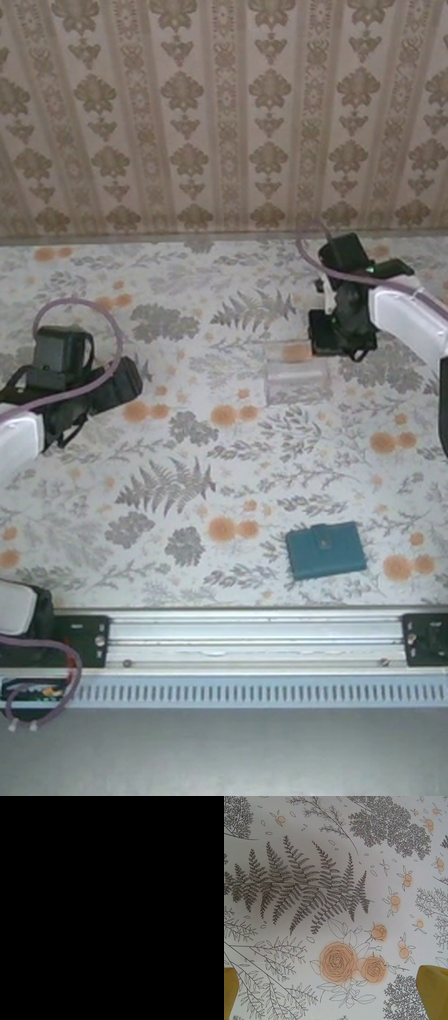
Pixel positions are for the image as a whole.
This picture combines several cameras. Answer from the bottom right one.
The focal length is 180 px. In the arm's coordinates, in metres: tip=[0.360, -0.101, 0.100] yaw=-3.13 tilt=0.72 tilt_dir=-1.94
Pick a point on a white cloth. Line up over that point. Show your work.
White cloth: pixel (313, 833)
Going straight down, the gripper lands at: (299, 962)
Offset right in the picture ≈ 0.013 m
Offset up in the picture ≈ 0.135 m
Picture right, in the arm's axes = (cos(yaw), sin(yaw)) = (cos(-3.13), sin(-3.13)) = (-1.000, -0.012)
Picture up, in the arm's axes = (-sin(yaw), cos(yaw)) = (0.012, -1.000)
Move = offset right · picture right + offset up · picture up = 0.013 · (-1.000, -0.012) + 0.135 · (0.012, -1.000) = (-0.011, -0.135) m
Target = tip + move = (0.360, -0.101) + (-0.011, -0.135) = (0.349, -0.236) m
Distance to move = √((-0.011)² + (-0.135)²) = 0.135 m
Lined up before the move (within 0.02 m)? 0.135 ≥ 0.02, so no
